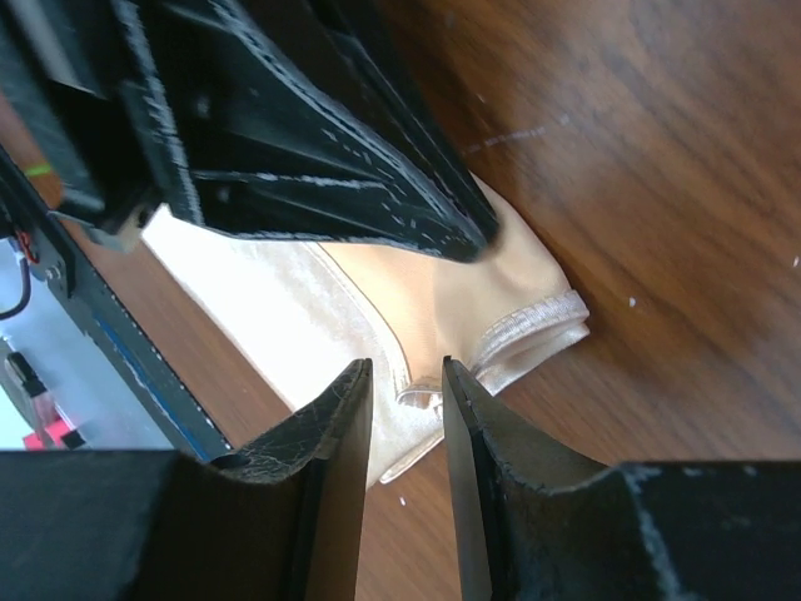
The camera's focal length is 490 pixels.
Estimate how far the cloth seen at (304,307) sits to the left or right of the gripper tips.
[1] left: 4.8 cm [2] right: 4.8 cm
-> 1
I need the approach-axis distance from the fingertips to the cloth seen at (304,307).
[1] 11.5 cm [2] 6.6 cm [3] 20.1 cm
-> 2
